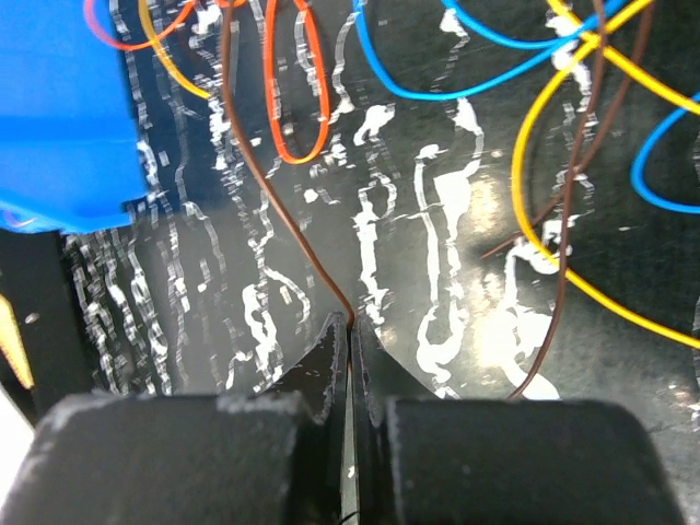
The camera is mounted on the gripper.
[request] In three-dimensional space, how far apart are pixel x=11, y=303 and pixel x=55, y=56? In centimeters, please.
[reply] 25.2 centimeters
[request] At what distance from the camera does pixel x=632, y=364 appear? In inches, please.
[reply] 5.8 inches
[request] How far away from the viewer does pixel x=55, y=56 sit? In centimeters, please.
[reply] 27.1 centimeters
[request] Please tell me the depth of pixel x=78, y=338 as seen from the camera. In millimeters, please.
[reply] 454 millimeters
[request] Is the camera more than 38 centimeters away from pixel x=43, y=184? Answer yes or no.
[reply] No
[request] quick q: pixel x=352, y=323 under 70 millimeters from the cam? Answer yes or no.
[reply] No
